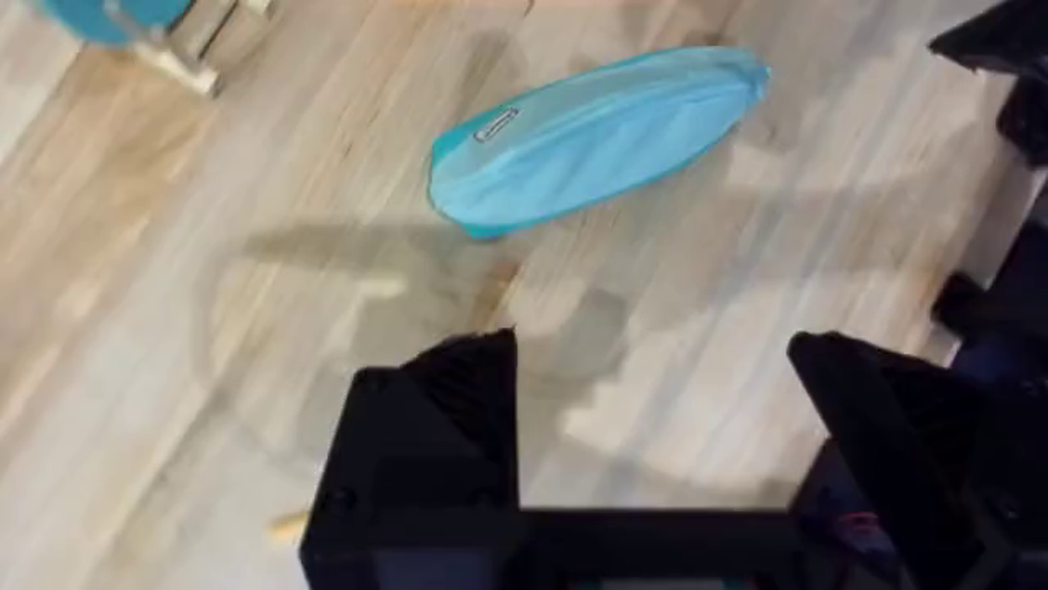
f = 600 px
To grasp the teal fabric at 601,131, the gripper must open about 8.1cm.
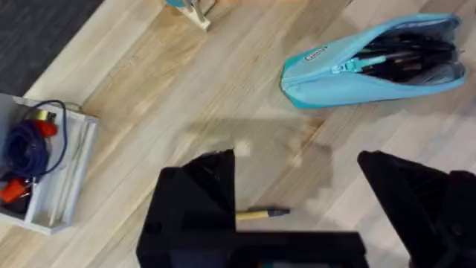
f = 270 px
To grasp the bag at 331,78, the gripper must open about 9.3cm.
